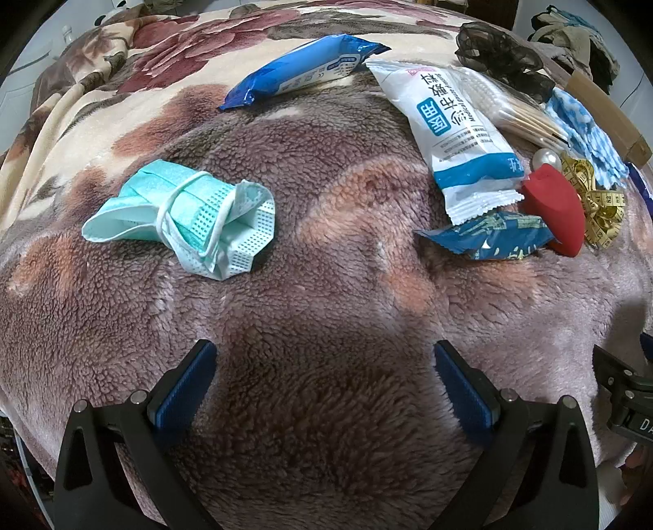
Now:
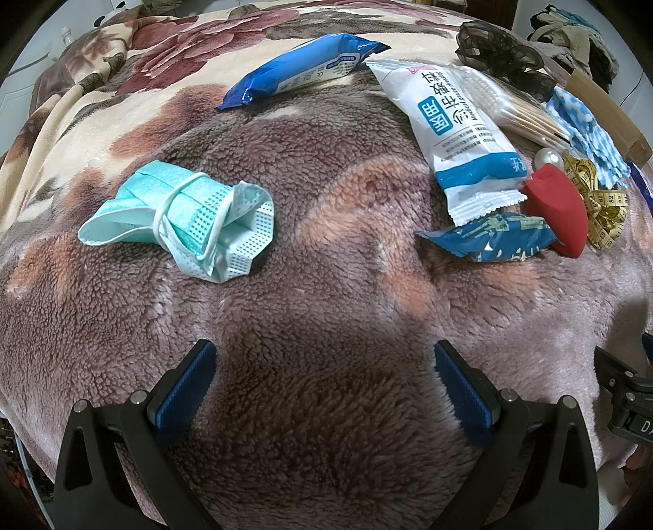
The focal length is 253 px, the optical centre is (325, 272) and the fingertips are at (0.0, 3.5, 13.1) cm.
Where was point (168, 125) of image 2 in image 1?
[170, 124]
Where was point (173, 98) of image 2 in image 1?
[174, 97]
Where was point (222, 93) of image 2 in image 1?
[223, 93]
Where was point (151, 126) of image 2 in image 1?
[153, 126]
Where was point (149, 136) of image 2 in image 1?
[151, 135]
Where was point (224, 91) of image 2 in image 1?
[225, 91]
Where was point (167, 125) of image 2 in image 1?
[169, 124]
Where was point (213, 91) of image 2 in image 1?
[214, 90]
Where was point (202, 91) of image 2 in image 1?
[203, 90]
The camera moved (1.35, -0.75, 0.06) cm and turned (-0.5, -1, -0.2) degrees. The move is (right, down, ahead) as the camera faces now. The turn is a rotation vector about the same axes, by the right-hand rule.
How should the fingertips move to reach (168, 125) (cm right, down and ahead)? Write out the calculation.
Match in image 1: (170, 124)
Lens distortion: too large to triangulate
Estimated depth ≈ 14.0 cm
Right of the camera ≈ -12.0 cm
Down from the camera ≈ -11.2 cm
Offset = (right, down, depth) - fingertips = (-12.0, -11.2, 14.0) - (0.0, 3.5, 13.1) = (-12.0, -14.7, 0.9) cm
Would closing now pinch that exact spot? no
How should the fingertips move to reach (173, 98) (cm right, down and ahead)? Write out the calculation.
Match in image 1: (174, 97)
Lens distortion: too large to triangulate
Estimated depth ≈ 16.7 cm
Right of the camera ≈ -14.8 cm
Down from the camera ≈ -16.9 cm
Offset = (right, down, depth) - fingertips = (-14.8, -16.9, 16.7) - (0.0, 3.5, 13.1) = (-14.8, -20.4, 3.6) cm
Would closing now pinch that exact spot? no
